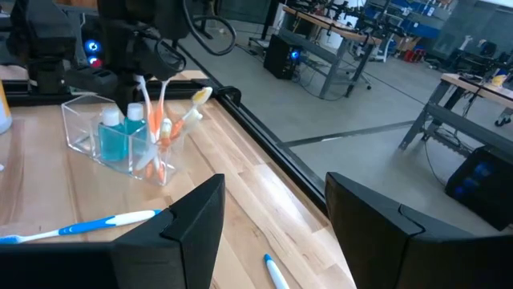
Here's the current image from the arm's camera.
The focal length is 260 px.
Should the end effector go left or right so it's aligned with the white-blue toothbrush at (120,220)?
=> Left.
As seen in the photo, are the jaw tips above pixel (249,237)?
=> Yes.
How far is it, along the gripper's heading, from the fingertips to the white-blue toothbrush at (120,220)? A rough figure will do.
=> 19 centimeters.
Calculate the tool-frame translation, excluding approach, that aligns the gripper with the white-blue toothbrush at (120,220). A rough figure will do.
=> 19 centimeters to the left and 16 centimeters down.
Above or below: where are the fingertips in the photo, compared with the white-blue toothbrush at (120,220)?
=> Above.
